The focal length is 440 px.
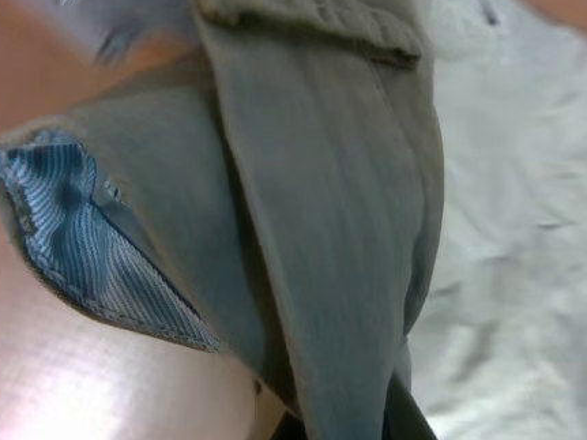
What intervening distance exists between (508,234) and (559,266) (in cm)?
5.1

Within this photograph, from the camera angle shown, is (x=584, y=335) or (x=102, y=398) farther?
(x=584, y=335)

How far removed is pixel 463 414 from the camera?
10.53 inches

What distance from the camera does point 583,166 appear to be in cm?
30.2

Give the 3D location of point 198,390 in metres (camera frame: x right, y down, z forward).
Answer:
(-0.049, 0.089, 0.238)

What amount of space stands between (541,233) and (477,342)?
0.090 m

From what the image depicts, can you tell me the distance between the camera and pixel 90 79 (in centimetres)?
22.4

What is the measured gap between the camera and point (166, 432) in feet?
0.768

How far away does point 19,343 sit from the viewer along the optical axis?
219 mm

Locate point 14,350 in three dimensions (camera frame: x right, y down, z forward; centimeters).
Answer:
(-12.6, 6.0, 21.8)

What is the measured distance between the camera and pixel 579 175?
301mm

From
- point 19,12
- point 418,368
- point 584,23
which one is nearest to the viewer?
point 19,12

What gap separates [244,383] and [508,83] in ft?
0.831

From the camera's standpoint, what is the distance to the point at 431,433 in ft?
0.208

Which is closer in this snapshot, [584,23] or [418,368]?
[418,368]

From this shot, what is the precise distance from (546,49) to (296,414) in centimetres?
32.3

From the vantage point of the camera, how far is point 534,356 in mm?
289

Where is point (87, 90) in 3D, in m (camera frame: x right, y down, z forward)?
(-0.096, -0.061, 0.224)

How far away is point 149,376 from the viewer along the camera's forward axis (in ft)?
0.761

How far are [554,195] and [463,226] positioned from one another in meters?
0.081

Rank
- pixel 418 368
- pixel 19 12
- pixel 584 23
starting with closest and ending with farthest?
pixel 19 12, pixel 418 368, pixel 584 23

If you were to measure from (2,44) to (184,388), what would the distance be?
18.2cm

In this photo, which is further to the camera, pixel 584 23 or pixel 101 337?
pixel 584 23
